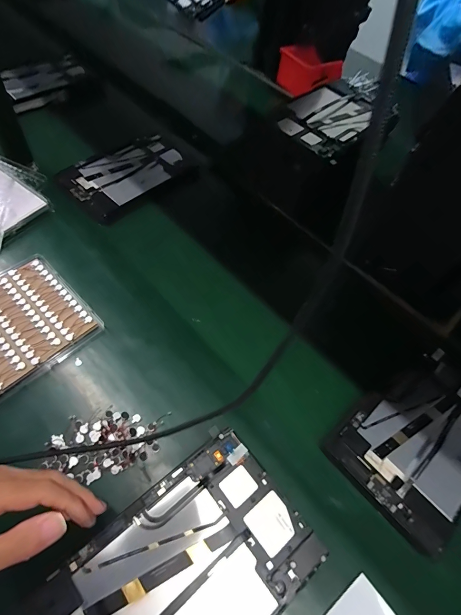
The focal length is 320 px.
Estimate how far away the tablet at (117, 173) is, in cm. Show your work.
Edges: (78, 202), (171, 145)
Real size ≈ 21.0 cm
Size in pixels = √((171 − 78)² + (202 − 145)²) = 109 px
Depth = focal length × real size ÷ size in pixels = 320 × 21.0 ÷ 109 = 61.7 cm
